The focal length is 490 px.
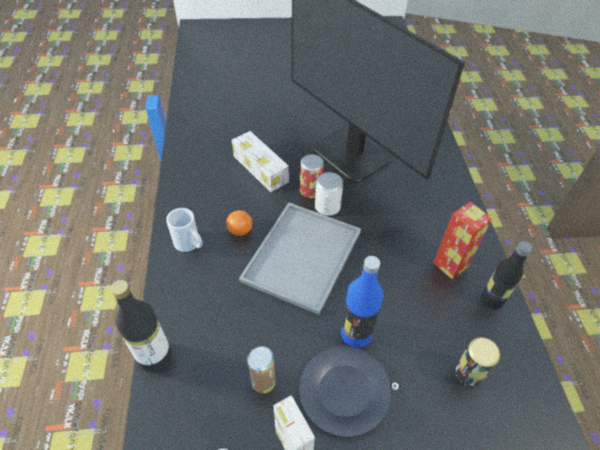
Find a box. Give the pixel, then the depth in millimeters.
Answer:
(292, 426), 890 millimeters

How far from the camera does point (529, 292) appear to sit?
212.8 centimetres

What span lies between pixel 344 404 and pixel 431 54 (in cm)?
82.3

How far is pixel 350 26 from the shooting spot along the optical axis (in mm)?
1284

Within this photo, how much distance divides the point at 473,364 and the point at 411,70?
0.709 meters

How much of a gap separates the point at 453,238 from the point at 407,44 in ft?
1.600

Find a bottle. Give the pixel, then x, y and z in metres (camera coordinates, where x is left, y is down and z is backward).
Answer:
(505, 278), at (-0.485, 0.125, -1.126)

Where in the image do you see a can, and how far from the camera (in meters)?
[262,369], 0.990 meters

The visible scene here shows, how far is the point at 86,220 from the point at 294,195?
1.340 m

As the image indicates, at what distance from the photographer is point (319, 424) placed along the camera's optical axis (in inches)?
40.77

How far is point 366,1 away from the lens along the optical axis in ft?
6.923

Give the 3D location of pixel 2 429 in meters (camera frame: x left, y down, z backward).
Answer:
(1.045, 0.720, -1.757)

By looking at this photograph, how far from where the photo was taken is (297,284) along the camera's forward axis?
4.163 feet

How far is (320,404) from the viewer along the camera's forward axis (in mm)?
1069

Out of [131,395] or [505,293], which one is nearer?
[131,395]

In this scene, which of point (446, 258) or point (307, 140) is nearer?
point (446, 258)

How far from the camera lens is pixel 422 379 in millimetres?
1113

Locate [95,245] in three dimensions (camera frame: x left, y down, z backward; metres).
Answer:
(0.931, 0.096, -2.267)

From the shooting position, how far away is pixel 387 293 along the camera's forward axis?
4.125 feet
